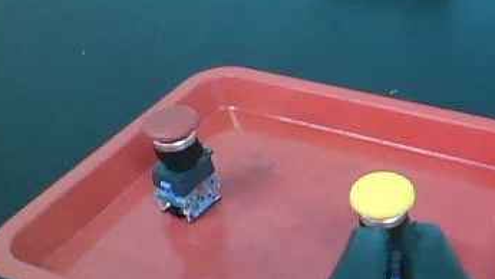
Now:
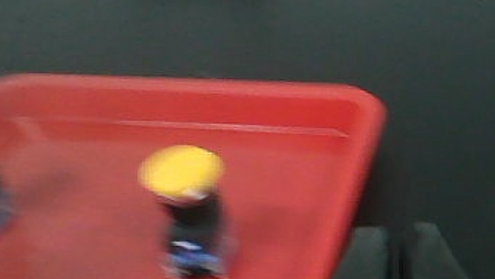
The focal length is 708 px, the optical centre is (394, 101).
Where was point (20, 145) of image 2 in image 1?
[224, 133]
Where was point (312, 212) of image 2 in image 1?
[489, 250]
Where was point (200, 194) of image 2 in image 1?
[399, 222]
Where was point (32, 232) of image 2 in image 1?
[232, 220]
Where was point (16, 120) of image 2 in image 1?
[221, 108]
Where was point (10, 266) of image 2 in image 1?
[213, 250]
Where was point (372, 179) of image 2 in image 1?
out of view
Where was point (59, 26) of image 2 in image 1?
[259, 21]
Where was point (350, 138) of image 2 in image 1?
out of view
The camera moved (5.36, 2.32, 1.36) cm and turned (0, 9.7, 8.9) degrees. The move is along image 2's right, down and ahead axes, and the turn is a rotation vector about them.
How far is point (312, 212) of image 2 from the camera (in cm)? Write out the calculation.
In image 1: (489, 250)
Lens distortion: small
With the camera's turn undone = (489, 250) rotated by (0, -9.7, -8.9) degrees = (391, 241)
Disparity in x = 391 − 312 = 79 px
Pixels from centre = 391 − 394 = -3 px
Depth = (focal length × move right − pixels from centre × move ahead) / disparity = (708 × 5.36 − (-3) × 1.36) / 79 = (3794.88 − (-4.08)) / 79 = 3798.96 / 79 = 48.1 cm
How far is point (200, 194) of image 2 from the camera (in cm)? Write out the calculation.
In image 1: (399, 222)
Lens distortion: small
With the camera's turn undone = (399, 222) rotated by (0, -9.7, -8.9) degrees = (298, 230)
Disparity in x = 298 − 200 = 98 px
Pixels from centre = 298 − 394 = -96 px
Depth = (focal length × move right − pixels from centre × move ahead) / disparity = (708 × 5.36 − (-96) × 1.36) / 98 = (3794.88 − (-130.56)) / 98 = 3925.44 / 98 = 40.1 cm
